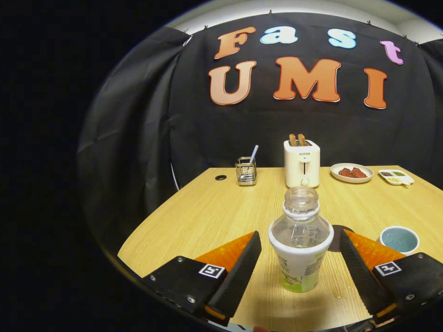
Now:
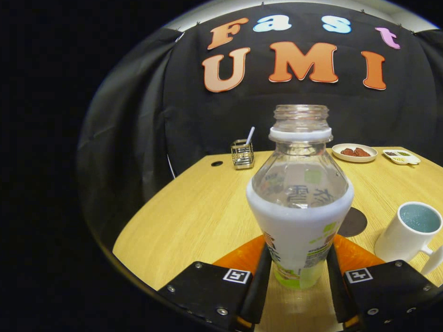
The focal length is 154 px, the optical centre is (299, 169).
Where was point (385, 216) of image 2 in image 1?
[374, 235]
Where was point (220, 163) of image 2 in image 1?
[224, 177]
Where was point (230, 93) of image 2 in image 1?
[235, 106]
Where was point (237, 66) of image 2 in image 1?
[243, 80]
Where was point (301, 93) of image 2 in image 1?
[304, 111]
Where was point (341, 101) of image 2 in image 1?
[342, 120]
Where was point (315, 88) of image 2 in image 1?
[317, 107]
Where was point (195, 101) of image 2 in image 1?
[201, 111]
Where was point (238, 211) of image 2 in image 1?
[243, 226]
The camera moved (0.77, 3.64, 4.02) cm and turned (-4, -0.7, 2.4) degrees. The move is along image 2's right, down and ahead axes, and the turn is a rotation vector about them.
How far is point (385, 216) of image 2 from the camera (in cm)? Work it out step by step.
Same point in image 1: (374, 235)
Lens distortion: too large to triangulate
Depth by eye ≈ 27.7 cm
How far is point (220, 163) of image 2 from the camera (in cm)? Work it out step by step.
Same point in image 1: (224, 177)
Lens distortion: too large to triangulate
Depth by eye ≈ 55.4 cm
